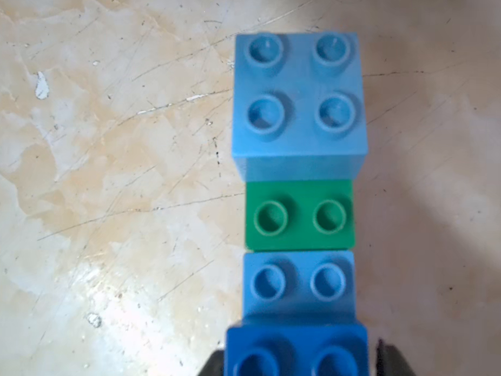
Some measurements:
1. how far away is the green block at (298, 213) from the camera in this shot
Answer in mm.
99
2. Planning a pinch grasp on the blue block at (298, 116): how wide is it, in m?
0.031
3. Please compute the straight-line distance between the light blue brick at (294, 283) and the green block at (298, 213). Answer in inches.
0.7
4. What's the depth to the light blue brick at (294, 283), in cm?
9.4
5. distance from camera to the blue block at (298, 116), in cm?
8.8
